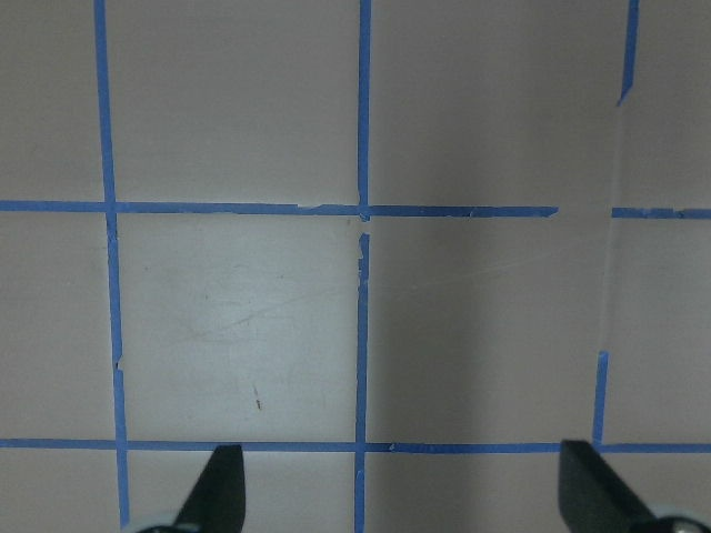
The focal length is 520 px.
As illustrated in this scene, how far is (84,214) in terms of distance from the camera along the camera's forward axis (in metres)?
0.487

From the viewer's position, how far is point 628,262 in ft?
1.636

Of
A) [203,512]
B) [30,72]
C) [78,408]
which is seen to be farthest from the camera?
[78,408]

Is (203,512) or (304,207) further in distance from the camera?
(304,207)

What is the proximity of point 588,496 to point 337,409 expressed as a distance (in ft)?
1.336

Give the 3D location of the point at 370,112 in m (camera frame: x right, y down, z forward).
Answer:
(0.011, -0.144, 0.477)

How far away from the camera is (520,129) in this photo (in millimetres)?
480

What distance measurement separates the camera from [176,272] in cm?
49.6

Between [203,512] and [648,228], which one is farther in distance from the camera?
[648,228]

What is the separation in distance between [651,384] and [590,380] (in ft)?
0.205

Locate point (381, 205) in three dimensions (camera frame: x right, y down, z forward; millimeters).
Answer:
(22, -60, 489)

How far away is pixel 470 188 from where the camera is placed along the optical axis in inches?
19.19

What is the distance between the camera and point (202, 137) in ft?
1.568

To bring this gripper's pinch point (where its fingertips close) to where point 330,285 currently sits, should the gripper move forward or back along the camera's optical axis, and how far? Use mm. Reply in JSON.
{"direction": "forward", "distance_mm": 339}

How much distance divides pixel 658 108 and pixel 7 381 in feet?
2.231

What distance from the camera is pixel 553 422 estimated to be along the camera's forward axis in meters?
0.521

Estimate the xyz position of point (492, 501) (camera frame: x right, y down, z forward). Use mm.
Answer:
(139, 241, 532)

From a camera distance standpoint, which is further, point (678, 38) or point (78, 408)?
point (78, 408)

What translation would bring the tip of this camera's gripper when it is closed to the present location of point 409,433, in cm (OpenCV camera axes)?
(3.9, 10.9, 36.1)

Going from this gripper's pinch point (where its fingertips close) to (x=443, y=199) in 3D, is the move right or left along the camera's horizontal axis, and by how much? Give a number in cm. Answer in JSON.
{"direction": "right", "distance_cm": 6.8}

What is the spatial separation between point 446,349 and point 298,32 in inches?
12.91

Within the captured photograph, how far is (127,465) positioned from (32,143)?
327 millimetres

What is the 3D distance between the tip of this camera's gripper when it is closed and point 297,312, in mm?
350

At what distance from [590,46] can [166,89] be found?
0.390m

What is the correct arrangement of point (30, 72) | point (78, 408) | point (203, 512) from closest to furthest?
point (203, 512)
point (30, 72)
point (78, 408)

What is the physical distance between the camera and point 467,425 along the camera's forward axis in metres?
0.520

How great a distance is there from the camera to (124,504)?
52.8 cm
